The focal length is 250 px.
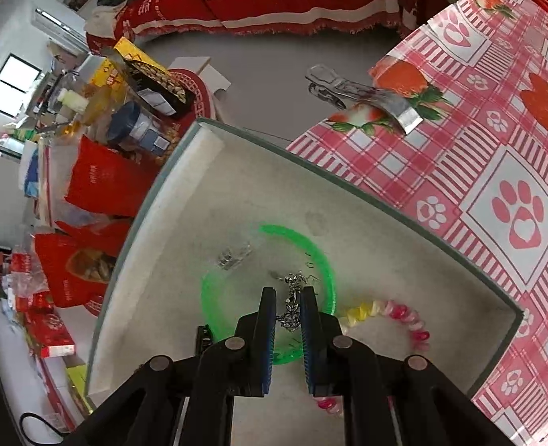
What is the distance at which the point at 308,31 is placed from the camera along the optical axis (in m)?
0.77

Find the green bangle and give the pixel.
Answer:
(320, 256)

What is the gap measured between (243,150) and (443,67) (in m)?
0.17

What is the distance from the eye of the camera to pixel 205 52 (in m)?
1.09

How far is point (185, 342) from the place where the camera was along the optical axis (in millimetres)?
151

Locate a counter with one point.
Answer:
(492, 152)

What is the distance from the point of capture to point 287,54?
859mm

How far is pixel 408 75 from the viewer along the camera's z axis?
13.9 cm

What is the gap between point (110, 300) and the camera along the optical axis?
0.15 m

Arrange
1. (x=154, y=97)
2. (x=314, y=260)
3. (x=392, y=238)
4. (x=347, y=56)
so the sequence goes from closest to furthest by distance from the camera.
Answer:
(x=392, y=238) → (x=314, y=260) → (x=154, y=97) → (x=347, y=56)

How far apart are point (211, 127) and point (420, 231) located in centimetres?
12.7

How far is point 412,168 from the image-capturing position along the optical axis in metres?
0.13

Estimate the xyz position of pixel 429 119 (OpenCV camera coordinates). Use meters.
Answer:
(0.102, -0.070, 0.130)

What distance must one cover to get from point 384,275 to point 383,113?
107mm

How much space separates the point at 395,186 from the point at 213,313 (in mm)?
132

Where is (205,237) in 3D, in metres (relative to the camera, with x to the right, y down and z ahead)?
(-0.046, 0.009, 0.159)

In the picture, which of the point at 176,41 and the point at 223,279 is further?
the point at 176,41

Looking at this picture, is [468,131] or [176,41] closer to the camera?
[468,131]

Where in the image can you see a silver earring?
(292, 304)

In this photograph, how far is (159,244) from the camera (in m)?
0.17
